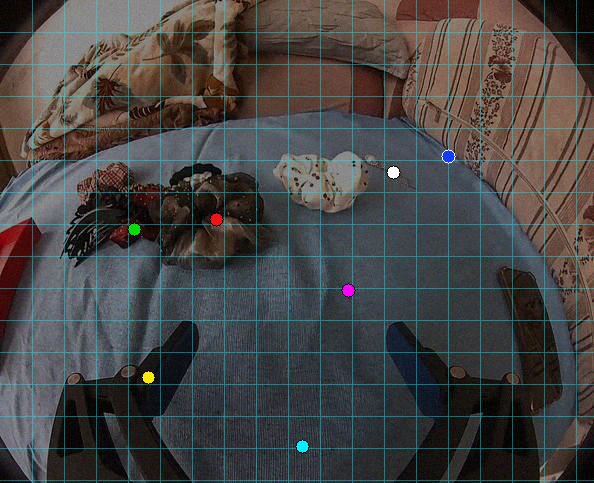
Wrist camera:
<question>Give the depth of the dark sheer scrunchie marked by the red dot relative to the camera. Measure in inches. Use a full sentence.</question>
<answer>Looking through the camera, the dark sheer scrunchie marked by the red dot is about 6.4 in away.</answer>
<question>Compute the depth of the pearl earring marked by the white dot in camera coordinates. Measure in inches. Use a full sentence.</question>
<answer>From the lens, the pearl earring marked by the white dot is about 10.7 in away.</answer>
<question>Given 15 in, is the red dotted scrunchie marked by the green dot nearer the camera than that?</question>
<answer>yes</answer>
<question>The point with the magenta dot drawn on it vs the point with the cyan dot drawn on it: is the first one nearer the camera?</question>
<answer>no</answer>
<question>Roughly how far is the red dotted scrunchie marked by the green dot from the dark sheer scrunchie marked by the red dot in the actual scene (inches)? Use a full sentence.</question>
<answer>The distance from the red dotted scrunchie marked by the green dot to the dark sheer scrunchie marked by the red dot is 3.0 in.</answer>
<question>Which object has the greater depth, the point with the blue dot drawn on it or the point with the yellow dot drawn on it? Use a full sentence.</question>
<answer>From the camera's viewpoint, the farther of the point with the blue dot drawn on it and the point with the yellow dot drawn on it is the point with the blue dot drawn on it.</answer>
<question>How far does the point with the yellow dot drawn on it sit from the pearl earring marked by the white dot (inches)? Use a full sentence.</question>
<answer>The 3D distance between the pearl earring marked by the white dot and the point with the yellow dot drawn on it comes to 12.6 in.</answer>
